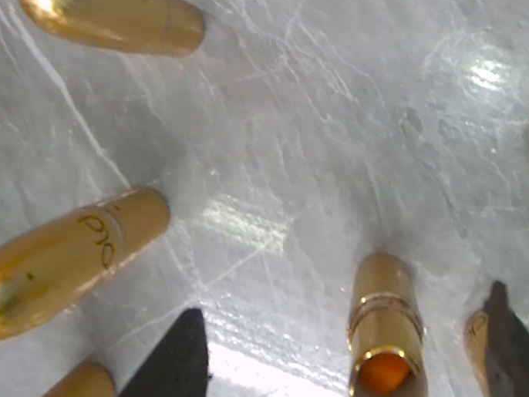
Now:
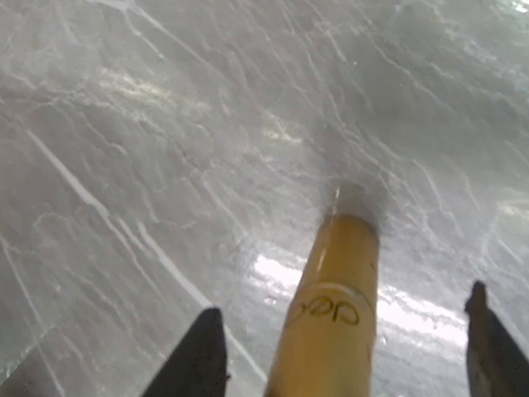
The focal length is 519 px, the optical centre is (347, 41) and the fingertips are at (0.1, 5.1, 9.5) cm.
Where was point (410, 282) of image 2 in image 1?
[228, 61]
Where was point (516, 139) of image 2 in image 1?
out of view
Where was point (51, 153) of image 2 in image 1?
out of view
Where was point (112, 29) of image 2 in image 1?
out of view
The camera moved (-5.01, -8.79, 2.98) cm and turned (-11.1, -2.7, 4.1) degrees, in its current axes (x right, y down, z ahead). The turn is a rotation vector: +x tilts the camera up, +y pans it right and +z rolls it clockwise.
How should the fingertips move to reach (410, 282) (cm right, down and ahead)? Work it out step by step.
Match in image 1: (228, 61)
Lens distortion: small
Without the rotation = (228, 61) rotated by (11.1, 2.7, -4.1) degrees = (251, -32)
Shift in y = -32 - 282 = -314 px
Pixels from centre = -32 - 41 = -73 px
Depth = (focal length × move down - pixels from centre × move ahead) / shift = (519 × (-8.79) - (-73) × 2.98) / (-314) = (-4562.01 - (-217.54)) / (-314) = -4344.47 / (-314) = 13.8 cm
Right of the camera ≈ 1.7 cm
Down from the camera ≈ 6.0 cm
From the fingertips = (right, down, depth) - fingertips = (1.7, 6.0, 13.8) - (0.1, 5.1, 9.5) = (1.6, 0.9, 4.3) cm
Is that point where the fingertips would close? no
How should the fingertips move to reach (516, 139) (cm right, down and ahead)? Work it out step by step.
Match in image 1: out of view, so can't triangulate
Depth ≈ 13.7 cm
Right of the camera ≈ 4.5 cm
Down from the camera ≈ 2.4 cm
From the fingertips = (right, down, depth) - fingertips = (4.5, 2.4, 13.7) - (0.1, 5.1, 9.5) = (4.4, -2.7, 4.2) cm
Is that point where the fingertips would close? no
